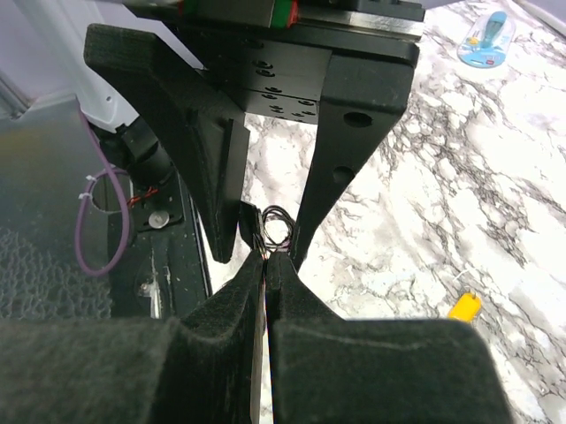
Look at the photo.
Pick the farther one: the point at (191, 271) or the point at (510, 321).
The point at (191, 271)
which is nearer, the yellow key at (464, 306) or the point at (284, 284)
The point at (284, 284)
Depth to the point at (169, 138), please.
126mm
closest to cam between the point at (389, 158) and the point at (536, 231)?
The point at (536, 231)
